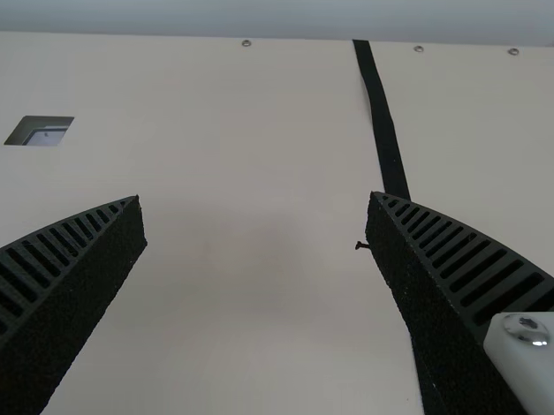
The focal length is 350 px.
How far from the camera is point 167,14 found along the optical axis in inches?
22.15

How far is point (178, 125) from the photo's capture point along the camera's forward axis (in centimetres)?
41.2

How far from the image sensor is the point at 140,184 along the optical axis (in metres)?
0.36

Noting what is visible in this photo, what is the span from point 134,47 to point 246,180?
1.060ft

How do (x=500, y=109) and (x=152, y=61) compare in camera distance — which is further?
(x=152, y=61)

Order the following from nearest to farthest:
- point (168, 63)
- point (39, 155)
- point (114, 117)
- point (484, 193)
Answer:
point (484, 193) → point (39, 155) → point (114, 117) → point (168, 63)

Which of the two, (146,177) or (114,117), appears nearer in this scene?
(146,177)

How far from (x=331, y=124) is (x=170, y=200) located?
0.684ft

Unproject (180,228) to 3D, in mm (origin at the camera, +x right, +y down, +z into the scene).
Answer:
(-90, 19, 325)

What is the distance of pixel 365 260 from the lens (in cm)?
30.7

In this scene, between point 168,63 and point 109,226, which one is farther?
point 168,63

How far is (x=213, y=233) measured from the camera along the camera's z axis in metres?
0.32

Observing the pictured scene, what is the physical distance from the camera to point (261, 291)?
0.29 meters

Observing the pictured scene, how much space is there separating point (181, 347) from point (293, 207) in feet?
0.52

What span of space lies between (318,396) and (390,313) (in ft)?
0.28

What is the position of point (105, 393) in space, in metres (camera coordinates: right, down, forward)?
(-0.120, 0.131, 0.242)

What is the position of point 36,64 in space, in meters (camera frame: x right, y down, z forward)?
(-0.342, -0.203, 0.489)

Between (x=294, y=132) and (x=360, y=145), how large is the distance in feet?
0.26

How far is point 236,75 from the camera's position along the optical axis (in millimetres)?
478

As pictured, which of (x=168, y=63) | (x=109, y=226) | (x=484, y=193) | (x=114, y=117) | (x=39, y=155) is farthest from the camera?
(x=168, y=63)

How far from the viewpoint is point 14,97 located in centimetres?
44.3

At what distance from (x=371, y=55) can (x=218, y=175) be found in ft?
1.03

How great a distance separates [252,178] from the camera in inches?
14.30
